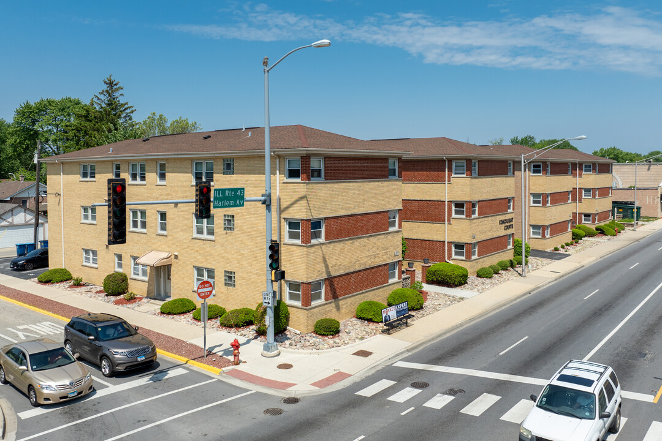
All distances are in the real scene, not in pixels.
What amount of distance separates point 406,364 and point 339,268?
22.0 feet

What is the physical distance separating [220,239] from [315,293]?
6.50m

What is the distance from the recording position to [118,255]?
34.0 m

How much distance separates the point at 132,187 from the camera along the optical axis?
32.7 m

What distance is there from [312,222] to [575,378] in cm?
1375

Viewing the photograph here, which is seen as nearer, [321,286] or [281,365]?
[281,365]

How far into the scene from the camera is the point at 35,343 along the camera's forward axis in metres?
18.5

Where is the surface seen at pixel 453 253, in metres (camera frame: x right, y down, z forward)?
(9.46, 2.59, 38.84)

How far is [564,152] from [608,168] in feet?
38.8

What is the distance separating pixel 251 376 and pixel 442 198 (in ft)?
79.0

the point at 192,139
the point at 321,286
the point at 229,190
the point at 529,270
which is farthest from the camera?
the point at 529,270

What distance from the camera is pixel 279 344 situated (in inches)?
897

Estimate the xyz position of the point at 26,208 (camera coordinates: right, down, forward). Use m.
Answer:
(-35.62, -1.40, 58.75)

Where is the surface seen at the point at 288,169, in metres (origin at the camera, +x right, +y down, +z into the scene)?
(-2.07, -2.46, 24.38)

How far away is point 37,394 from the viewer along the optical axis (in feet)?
53.6

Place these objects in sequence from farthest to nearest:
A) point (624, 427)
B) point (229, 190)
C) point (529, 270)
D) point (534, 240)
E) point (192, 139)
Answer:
point (534, 240) → point (529, 270) → point (192, 139) → point (229, 190) → point (624, 427)

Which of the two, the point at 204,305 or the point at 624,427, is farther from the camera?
the point at 204,305

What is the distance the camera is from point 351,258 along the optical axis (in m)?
26.5

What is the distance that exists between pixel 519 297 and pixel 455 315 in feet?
22.9

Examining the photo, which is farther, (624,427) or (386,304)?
(386,304)

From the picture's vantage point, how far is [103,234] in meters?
34.7

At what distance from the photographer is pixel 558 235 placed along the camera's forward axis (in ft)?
170

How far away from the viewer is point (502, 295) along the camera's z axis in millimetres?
32656
